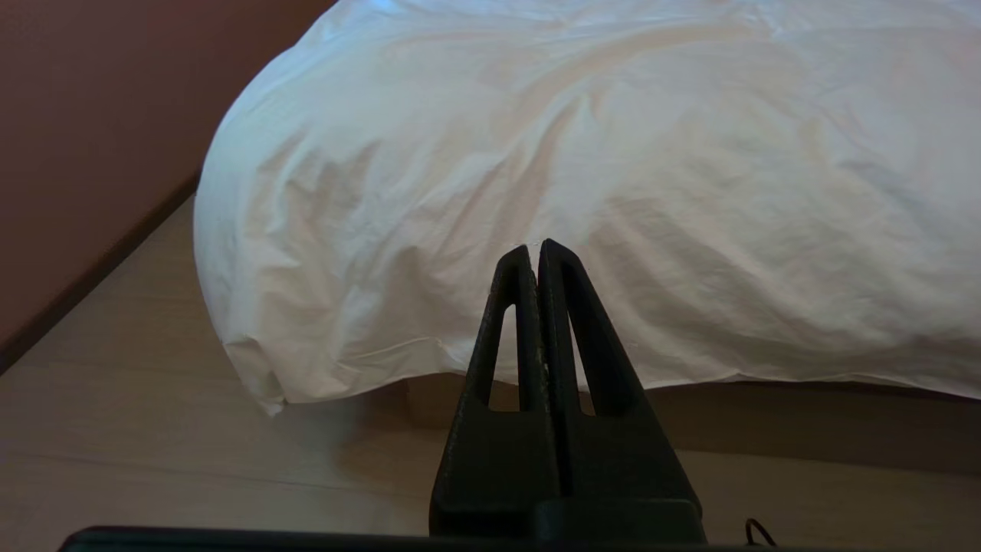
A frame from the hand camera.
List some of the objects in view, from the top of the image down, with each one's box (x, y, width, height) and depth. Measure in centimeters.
white duvet: [195, 0, 786, 411]; 44.2 cm
wooden bed frame: [406, 373, 575, 102]; 78.3 cm

